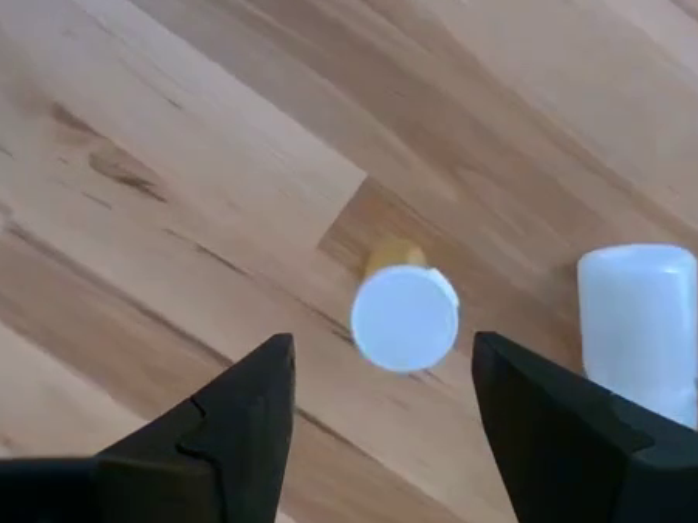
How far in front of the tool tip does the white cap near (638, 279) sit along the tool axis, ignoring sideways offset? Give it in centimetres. 4.7 centimetres
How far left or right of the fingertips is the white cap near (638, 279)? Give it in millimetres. 80 millimetres right
